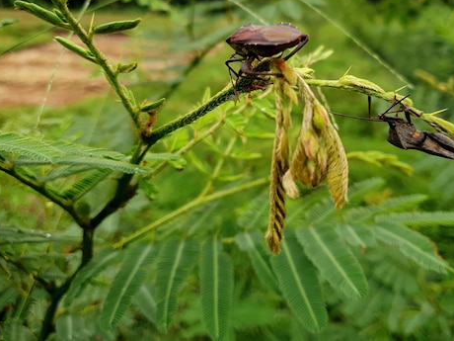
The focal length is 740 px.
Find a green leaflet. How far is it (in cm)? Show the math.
Position in the image: (300, 285)
Edges: (285, 233), (318, 331)
Size in the image = √((318 - 285)² + (331 - 233)²) = 103 px
Actual size ≈ 2.9 cm
Depth = focal length · actual size / size in the image = 740 · 2.9 / 103 = 20.8 cm
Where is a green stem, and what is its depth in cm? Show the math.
Position in the image: (189, 208)
Edges: (114, 245), (266, 178)
Size in the image = √((266 - 114)² + (245 - 178)²) = 166 px
Actual size ≈ 5.3 cm
Depth = focal length · actual size / size in the image = 740 · 5.3 / 166 = 23.6 cm
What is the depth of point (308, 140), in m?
0.132
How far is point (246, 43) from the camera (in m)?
0.135
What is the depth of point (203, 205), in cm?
24.6
